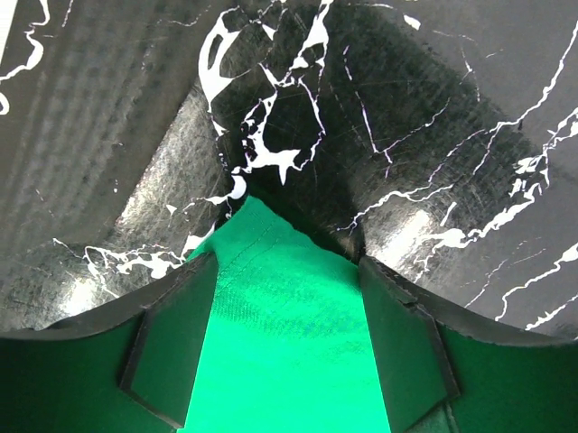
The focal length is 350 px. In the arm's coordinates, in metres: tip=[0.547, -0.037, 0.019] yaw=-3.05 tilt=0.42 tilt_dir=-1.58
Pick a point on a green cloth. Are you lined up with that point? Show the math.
Green cloth: pixel (287, 363)
Spot straight below the gripper: (285, 262)
Error right in the image ≈ 0.002 m
Error up in the image ≈ -0.063 m
Image right, in the arm's axes = (cos(yaw), sin(yaw)) = (cos(-3.05), sin(-3.05)) = (-0.996, -0.091)
Image up, in the arm's axes = (-sin(yaw), cos(yaw)) = (0.091, -0.996)
Move = error right × image right + error up × image up = 0.002 × (-0.996, -0.091) + (-0.063) × (0.091, -0.996) = (-0.008, 0.063) m
Target = tip + move = (0.547, -0.037) + (-0.008, 0.063) = (0.539, 0.026) m
Length of the move = √((-0.008)² + 0.063²) = 0.064 m
Lined up (within 0.02 m)? 0.064 ≥ 0.02, so no
